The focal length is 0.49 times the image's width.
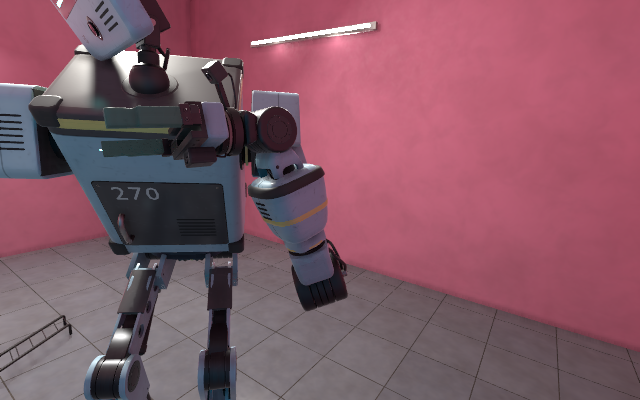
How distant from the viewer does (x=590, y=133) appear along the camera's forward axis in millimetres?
1653

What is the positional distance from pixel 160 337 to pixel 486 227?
190.9cm

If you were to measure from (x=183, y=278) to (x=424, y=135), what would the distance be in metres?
1.88

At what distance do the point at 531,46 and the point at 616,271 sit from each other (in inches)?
49.43

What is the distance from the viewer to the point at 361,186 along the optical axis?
2.44 m

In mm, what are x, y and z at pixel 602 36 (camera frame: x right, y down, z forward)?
(1375, -796, 1579)

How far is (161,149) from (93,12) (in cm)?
26.3

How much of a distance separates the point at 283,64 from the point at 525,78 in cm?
176.2

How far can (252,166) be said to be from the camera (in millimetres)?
770

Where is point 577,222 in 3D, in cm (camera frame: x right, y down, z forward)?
(137.4, 12.0, 173.2)

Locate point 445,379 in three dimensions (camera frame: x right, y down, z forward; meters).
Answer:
(0.541, 0.774, 1.399)

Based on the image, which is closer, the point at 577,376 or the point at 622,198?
the point at 577,376

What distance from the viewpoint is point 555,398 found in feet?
4.35

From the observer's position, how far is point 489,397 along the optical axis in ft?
4.31

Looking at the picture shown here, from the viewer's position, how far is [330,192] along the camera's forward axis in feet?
8.55

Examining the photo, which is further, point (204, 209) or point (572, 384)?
point (572, 384)

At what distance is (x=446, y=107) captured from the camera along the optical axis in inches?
79.73

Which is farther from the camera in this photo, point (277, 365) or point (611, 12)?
point (611, 12)

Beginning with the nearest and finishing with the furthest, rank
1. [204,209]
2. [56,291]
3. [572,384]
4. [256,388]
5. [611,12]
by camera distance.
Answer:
[204,209] → [256,388] → [572,384] → [611,12] → [56,291]

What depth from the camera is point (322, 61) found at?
97.80 inches

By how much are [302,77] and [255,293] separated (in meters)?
1.69

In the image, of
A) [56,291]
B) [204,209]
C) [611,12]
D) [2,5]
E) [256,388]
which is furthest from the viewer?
[2,5]

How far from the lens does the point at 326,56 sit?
2459 mm
